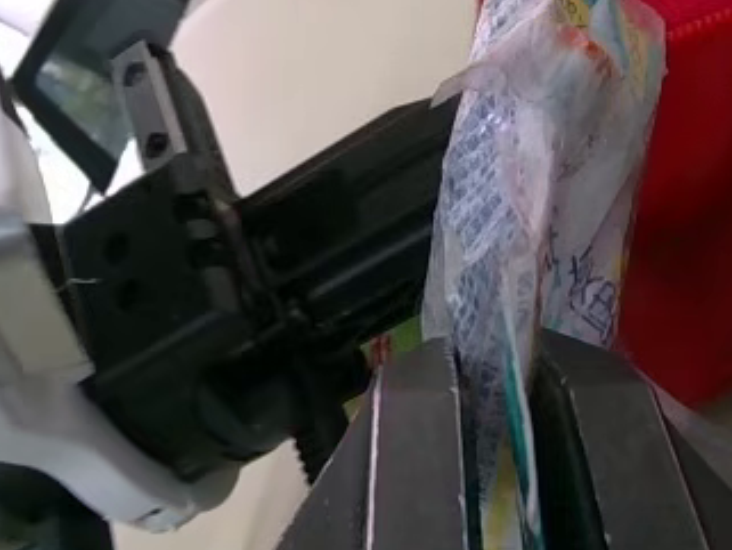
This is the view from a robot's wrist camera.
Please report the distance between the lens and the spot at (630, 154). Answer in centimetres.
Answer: about 11.1 centimetres
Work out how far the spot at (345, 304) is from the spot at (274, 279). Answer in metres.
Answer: about 0.014 metres
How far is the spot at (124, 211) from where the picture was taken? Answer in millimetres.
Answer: about 160 millimetres
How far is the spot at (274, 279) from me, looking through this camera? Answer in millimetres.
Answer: about 165 millimetres
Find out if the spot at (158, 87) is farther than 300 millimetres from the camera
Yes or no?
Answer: no
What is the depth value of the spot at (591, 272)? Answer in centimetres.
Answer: about 11.2 centimetres
